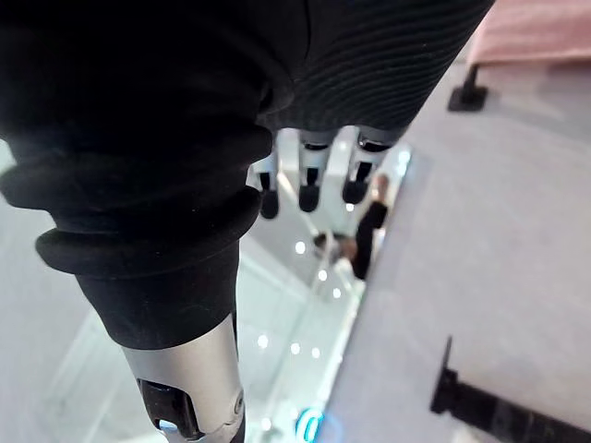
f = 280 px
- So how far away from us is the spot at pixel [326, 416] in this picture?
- The depth is 399 mm.
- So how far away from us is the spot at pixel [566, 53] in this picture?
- The depth is 415 mm.
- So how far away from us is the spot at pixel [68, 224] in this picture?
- The depth is 52 mm.
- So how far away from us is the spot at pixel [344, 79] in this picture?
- The depth is 69 mm.
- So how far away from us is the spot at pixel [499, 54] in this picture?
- The depth is 451 mm.
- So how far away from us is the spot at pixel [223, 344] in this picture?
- The depth is 74 mm.
